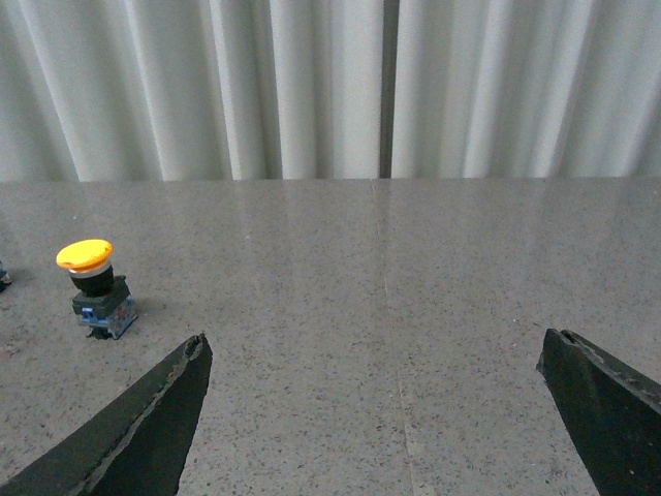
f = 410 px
the yellow cap at (86, 255) est. width: 36 millimeters.
